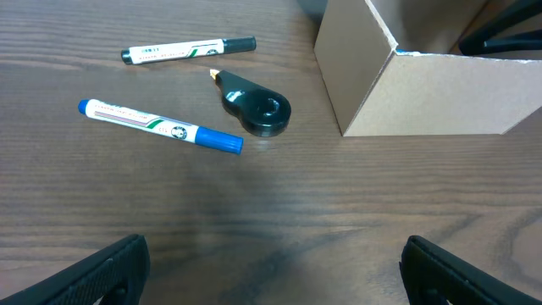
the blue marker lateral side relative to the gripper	Left
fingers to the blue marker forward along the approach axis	0.14 metres
